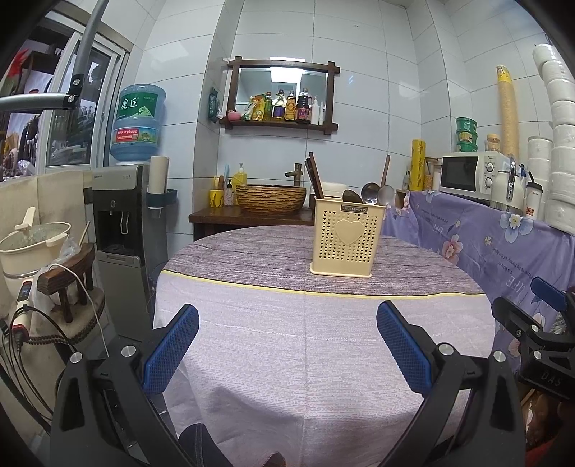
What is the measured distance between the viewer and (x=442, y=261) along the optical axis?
0.55m

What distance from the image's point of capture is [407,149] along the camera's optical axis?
1.38 m

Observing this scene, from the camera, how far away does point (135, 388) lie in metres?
0.04

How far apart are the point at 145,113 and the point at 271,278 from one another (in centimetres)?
96.2

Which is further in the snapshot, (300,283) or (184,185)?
(184,185)

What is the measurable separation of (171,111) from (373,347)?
4.244 ft

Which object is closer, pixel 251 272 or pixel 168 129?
pixel 251 272

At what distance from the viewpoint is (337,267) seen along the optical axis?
0.45 metres

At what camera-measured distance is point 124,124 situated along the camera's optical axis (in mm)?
690

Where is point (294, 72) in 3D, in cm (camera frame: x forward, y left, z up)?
(121.8, -4.2, 118.9)

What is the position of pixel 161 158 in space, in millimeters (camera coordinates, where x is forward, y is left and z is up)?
(790, 547, 356)

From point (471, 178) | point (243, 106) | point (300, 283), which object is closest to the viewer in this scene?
point (300, 283)

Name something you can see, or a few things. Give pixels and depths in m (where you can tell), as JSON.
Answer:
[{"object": "microwave", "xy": [467, 173], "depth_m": 0.820}, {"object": "woven basin", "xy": [270, 197], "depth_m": 1.036}, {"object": "wooden handle", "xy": [385, 170]}, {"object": "pot", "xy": [32, 244]}, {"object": "flowered cloth", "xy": [485, 234]}, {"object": "cream plastic utensil holder", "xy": [346, 237], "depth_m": 0.426}]

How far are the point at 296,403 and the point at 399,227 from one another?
3.405 feet

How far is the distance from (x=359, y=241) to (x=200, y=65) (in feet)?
3.98

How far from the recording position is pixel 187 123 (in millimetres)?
940

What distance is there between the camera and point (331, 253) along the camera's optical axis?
441mm

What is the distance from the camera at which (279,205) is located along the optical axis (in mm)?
1064
